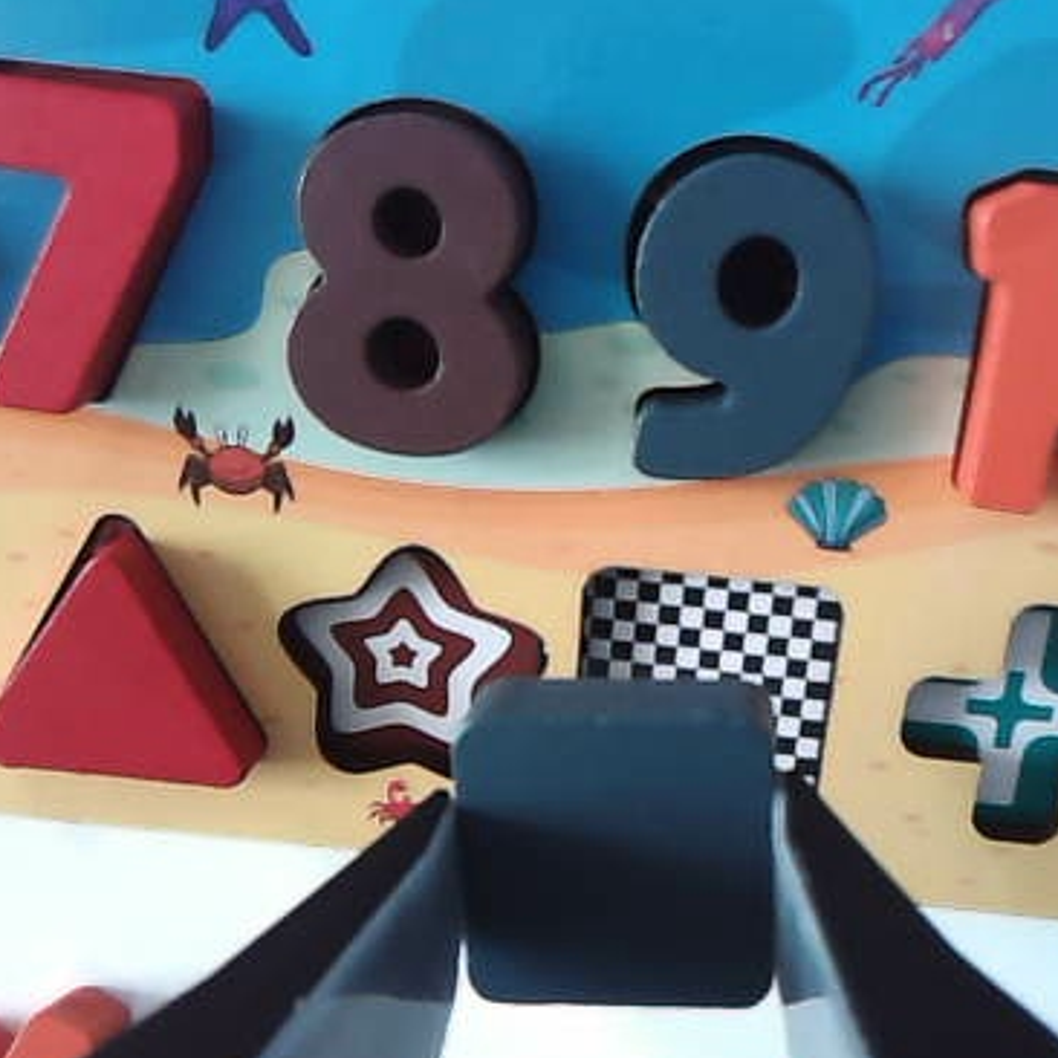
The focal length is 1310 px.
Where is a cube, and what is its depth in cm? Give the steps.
Pixel: (614, 836)
Edge pixels: (614, 680), (614, 1004)
Apparent span = 1004 − 680 = 324 px
Physical span ≈ 3.0 cm
Depth = focal length × physical span / apparent span = 1310 × 3.0 / 324 = 12.1 cm
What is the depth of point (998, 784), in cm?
18.4
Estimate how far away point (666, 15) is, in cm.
14.8
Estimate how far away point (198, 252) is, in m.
0.158
